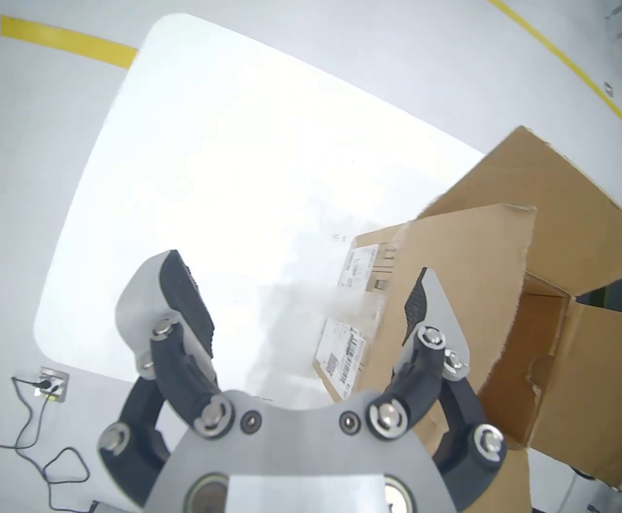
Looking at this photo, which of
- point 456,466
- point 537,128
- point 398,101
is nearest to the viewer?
point 456,466

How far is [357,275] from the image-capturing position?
345 millimetres

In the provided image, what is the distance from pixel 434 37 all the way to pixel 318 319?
167.8 cm

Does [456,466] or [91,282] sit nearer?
[456,466]

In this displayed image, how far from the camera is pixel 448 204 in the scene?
0.230 metres

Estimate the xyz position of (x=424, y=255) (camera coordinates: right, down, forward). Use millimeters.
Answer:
(112, -2, 209)

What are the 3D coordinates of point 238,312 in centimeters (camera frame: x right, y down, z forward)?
(-10.1, 8.7, 37.2)

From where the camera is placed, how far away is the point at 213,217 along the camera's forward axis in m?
0.364

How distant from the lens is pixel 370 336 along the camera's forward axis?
25.6 centimetres

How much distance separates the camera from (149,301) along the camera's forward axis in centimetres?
8.9

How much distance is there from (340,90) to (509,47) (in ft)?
6.179

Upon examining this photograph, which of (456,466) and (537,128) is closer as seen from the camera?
(456,466)

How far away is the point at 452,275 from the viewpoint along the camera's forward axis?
17.6cm

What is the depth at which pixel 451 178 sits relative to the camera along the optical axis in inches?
17.88

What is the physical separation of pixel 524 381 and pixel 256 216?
0.497 m

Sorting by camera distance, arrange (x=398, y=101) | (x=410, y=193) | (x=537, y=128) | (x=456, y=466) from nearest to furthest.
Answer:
(x=456, y=466) < (x=410, y=193) < (x=398, y=101) < (x=537, y=128)

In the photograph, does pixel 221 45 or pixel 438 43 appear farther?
pixel 438 43

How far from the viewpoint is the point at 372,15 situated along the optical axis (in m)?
1.086

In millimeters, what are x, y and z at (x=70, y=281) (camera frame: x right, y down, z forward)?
(-341, 34, 321)

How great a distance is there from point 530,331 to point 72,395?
1370 millimetres

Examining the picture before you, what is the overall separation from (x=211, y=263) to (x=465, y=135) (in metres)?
1.499

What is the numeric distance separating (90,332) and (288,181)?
1.257 ft

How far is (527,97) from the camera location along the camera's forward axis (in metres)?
1.333
